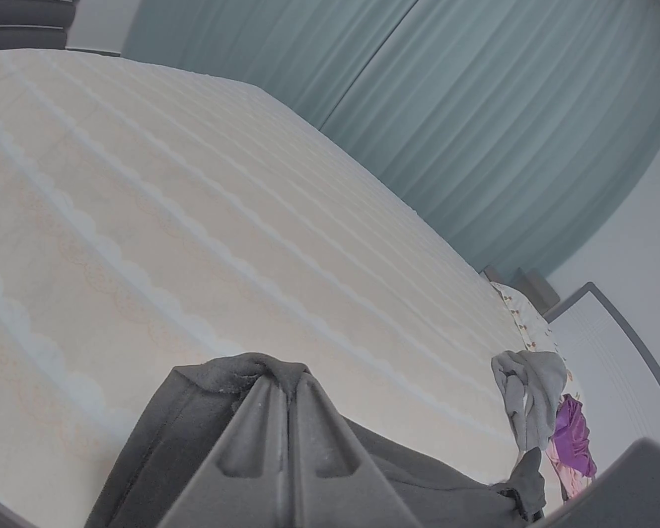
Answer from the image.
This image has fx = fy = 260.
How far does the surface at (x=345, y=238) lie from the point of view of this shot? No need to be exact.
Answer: From the lens, the surface at (x=345, y=238) is about 41 centimetres away.
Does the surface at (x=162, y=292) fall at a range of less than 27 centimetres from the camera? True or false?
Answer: true
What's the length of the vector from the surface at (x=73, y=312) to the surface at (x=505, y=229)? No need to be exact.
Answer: The estimated distance from the surface at (x=505, y=229) to the surface at (x=73, y=312) is 178 centimetres.
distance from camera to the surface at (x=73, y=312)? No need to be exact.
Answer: The surface at (x=73, y=312) has a depth from the camera of 10 centimetres.
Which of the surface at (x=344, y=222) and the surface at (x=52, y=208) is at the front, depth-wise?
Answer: In this photo, of the surface at (x=344, y=222) and the surface at (x=52, y=208), the one closer to the camera is the surface at (x=52, y=208).
